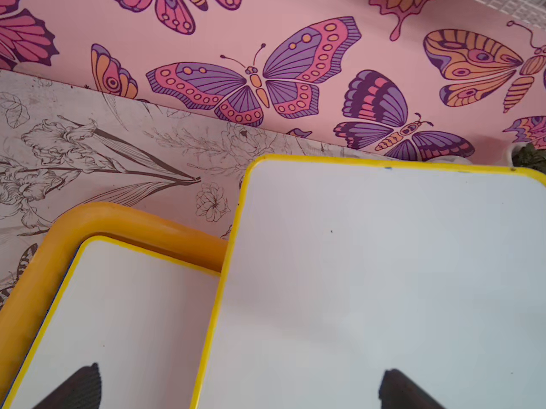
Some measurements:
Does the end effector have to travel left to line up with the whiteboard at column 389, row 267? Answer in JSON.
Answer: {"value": false}
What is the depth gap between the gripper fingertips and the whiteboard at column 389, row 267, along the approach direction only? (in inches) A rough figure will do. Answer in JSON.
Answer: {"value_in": 4}
